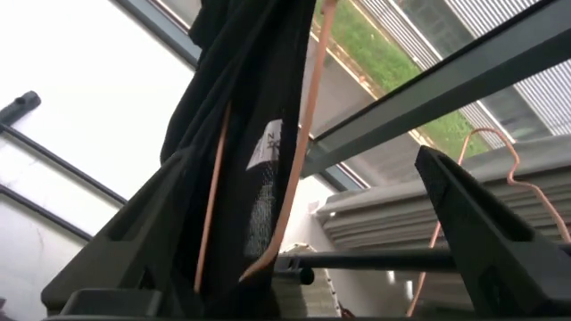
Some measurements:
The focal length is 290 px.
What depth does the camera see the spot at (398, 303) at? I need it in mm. Approximately 1477 mm.
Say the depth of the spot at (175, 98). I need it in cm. I'd say 114.3 cm.
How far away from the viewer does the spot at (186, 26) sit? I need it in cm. Depth: 119.0 cm.
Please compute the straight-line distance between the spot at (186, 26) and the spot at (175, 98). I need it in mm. It's about 316 mm.
